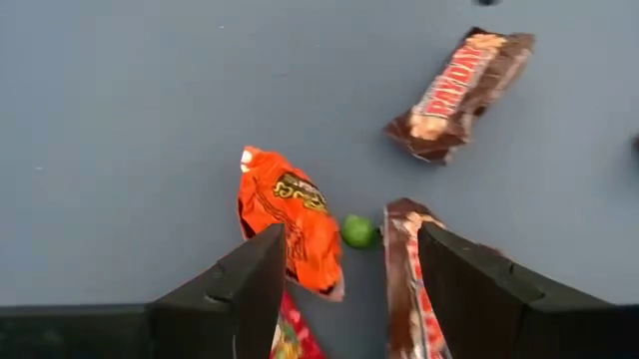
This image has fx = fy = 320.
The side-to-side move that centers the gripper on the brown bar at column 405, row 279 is 20 millimeters right.
